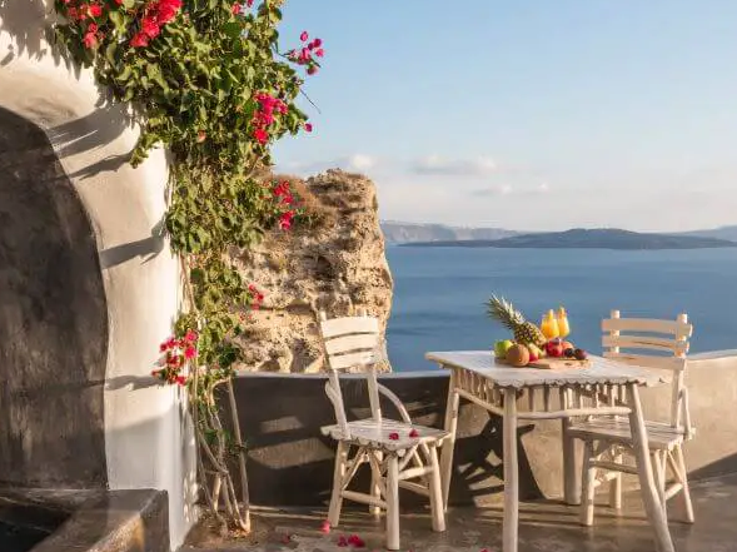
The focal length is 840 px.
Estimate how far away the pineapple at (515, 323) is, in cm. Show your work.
Endpoints: (489, 298), (541, 345)
Actual size ≈ 37.7 cm
Apparent size = √((541 - 489)² + (345 - 298)²) = 70 px
Depth = focal length × actual size / apparent size = 840 × 37.7 / 70 = 452.4 cm
